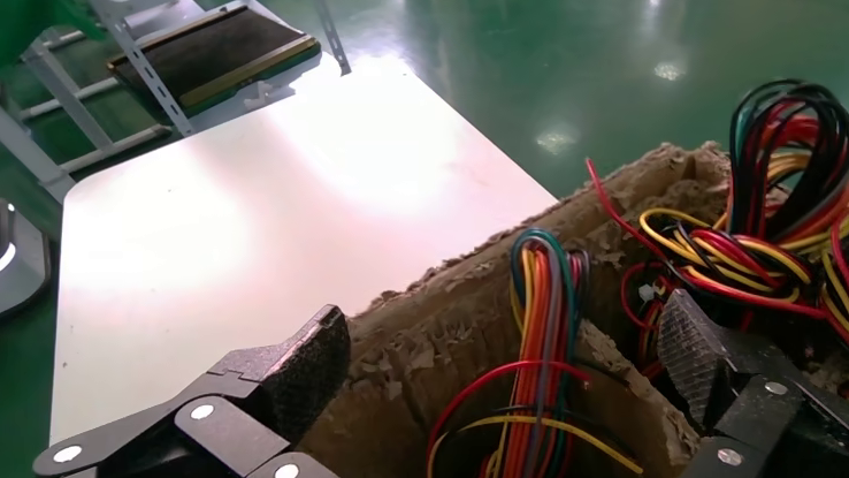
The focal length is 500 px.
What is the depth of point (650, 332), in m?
0.203
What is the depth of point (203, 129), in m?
1.400
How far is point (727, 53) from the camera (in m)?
2.048
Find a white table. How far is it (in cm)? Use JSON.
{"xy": [265, 222], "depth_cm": 66.2}
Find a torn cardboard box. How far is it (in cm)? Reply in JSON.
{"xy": [438, 326], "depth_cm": 17.8}
